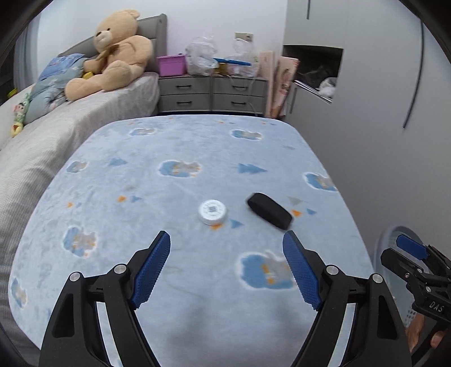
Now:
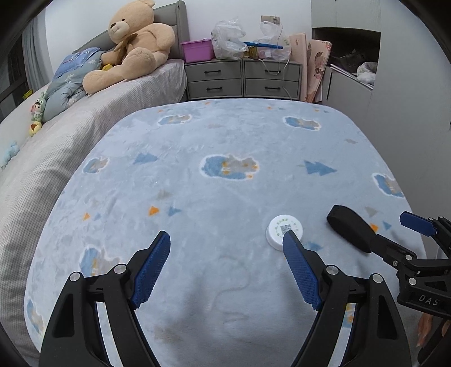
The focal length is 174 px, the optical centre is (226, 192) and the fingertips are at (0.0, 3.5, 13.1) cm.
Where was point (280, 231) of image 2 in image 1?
[208, 210]
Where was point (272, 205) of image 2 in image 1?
[206, 194]
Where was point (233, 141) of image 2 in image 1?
[185, 149]
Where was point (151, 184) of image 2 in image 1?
[121, 181]
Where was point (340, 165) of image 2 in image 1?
[272, 167]
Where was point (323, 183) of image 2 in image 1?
[251, 179]
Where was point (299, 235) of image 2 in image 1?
[222, 213]
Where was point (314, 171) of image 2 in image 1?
[246, 171]
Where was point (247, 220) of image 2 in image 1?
[186, 204]
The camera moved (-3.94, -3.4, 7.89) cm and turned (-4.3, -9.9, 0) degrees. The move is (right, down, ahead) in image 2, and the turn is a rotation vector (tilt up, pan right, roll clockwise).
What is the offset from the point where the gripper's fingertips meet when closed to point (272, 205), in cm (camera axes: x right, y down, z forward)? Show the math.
Match in image 1: (206, 194)
Lens distortion: small
With the camera's turn undone = (206, 194) rotated by (4.3, 9.9, 0) degrees = (236, 181)
Shift in x = 236 - 272 = -36 px
Pixels from centre = 236 - 226 = 10 px
Depth = (focal length * move right - pixels from centre * move ahead) / shift = (174 * (-3.94) - 10 * 7.89) / (-36) = (-685.56 - 78.9) / (-36) = -764.46 / (-36) = 21.2 cm
Right of the camera ~ 5.8 cm
Down from the camera ~ 1.6 cm
Offset = (right, down, depth) - fingertips = (5.8, 1.6, 21.2) - (0.0, 3.5, 13.1) = (5.8, -1.9, 8.1) cm
Between the fingers? no
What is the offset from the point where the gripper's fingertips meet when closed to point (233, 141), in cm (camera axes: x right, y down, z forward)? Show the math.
Match in image 1: (185, 149)
Lens distortion: too large to triangulate
Depth ~ 29.9 cm
Right of the camera ~ 1.3 cm
Down from the camera ~ -9.2 cm
Offset = (right, down, depth) - fingertips = (1.3, -9.2, 29.9) - (0.0, 3.5, 13.1) = (1.3, -12.7, 16.8) cm
Between the fingers? no
